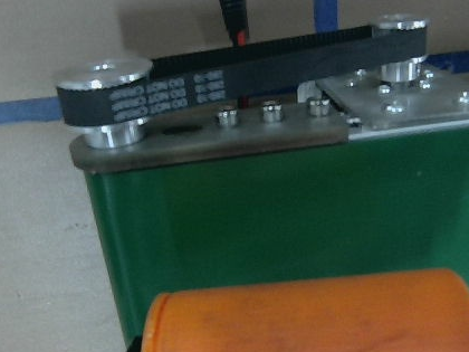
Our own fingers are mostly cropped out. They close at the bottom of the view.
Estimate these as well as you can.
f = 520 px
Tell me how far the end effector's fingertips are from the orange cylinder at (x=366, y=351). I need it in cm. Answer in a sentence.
Measured at the fingertips, my distance to the orange cylinder is 4.3 cm.
